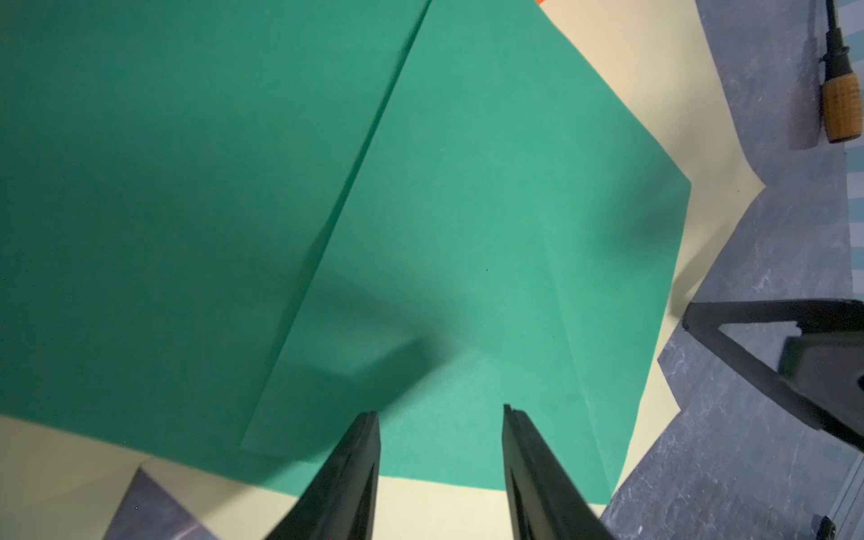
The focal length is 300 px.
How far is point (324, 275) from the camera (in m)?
0.10
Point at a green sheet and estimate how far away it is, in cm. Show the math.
Location: (487, 293)
Edges: (422, 479), (595, 72)
Size in the image = sqrt((595 - 422)^2 + (479 - 72)^2) = 442 px
Real size ≈ 19.5 cm
Depth = focal length * real size / size in the image = 300 * 19.5 / 442 = 13.2 cm
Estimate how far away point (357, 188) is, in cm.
10.5
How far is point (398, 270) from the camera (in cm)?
11.3
